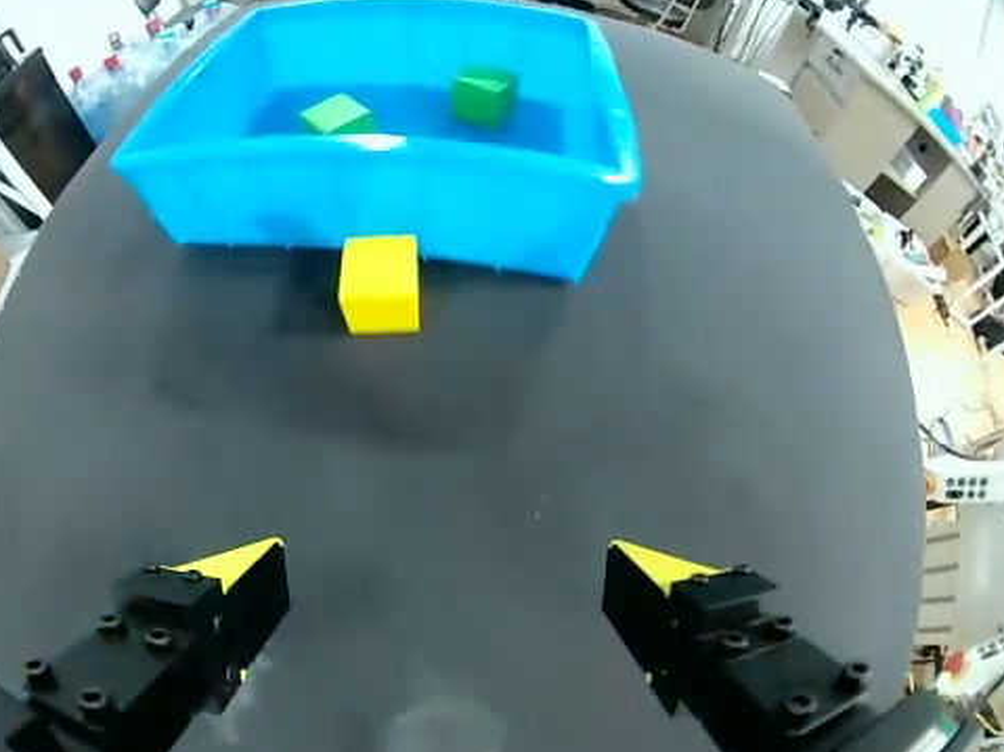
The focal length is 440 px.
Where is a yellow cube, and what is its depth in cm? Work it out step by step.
Location: (378, 267)
Edges: (340, 284), (418, 284)
Span in the image = 418 - 340 = 78 px
Actual span ≈ 3.0 cm
Depth = focal length * actual span / span in the image = 440 * 3.0 / 78 = 16.9 cm
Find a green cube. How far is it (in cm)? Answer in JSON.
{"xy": [336, 116], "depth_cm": 19.7}
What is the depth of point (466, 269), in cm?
20.5
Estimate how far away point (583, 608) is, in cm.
15.3
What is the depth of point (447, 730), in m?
0.135
